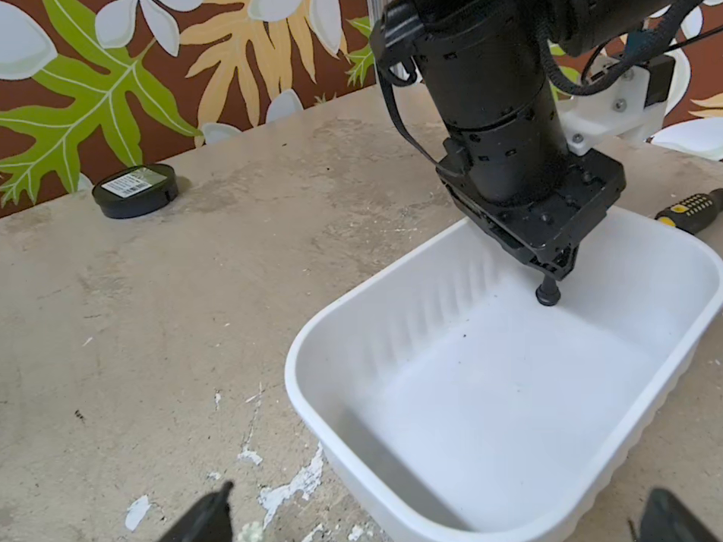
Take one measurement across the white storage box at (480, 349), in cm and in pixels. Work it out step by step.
Physical span ≈ 16.6 cm
Edges: (375, 275), (626, 452)
Apparent span = √((626 − 375)² + (452 − 275)²) = 307 px
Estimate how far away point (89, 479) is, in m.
0.290
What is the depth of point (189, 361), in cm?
36.1
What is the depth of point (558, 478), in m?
0.268
